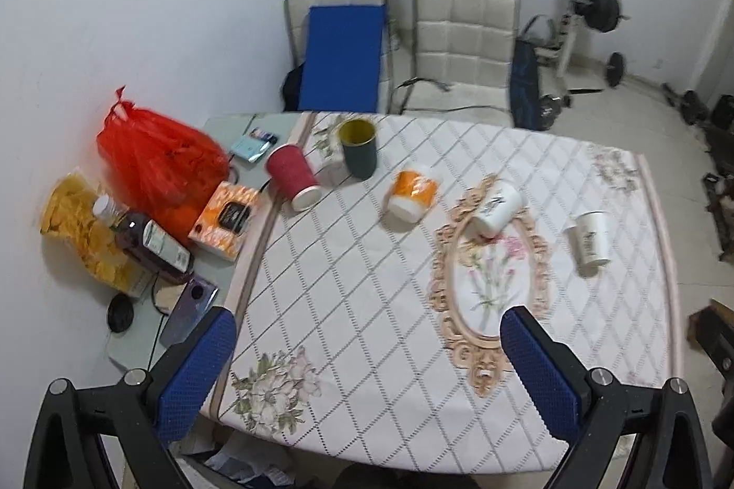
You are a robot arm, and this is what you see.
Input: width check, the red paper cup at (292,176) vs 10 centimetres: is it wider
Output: Nope
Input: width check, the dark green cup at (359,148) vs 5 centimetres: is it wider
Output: Yep
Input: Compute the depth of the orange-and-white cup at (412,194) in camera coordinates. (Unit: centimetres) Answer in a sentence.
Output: The distance between the lens and the orange-and-white cup at (412,194) is 51.3 centimetres.
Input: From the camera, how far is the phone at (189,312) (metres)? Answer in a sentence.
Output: Along the camera's viewing axis, the phone at (189,312) is 0.496 metres out.
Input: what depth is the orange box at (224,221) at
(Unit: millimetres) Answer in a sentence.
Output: The depth of the orange box at (224,221) is 536 millimetres.
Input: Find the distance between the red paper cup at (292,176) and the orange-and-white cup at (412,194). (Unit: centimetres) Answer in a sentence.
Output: In the real scene, the red paper cup at (292,176) and the orange-and-white cup at (412,194) are separated by 21.1 centimetres, point to point.
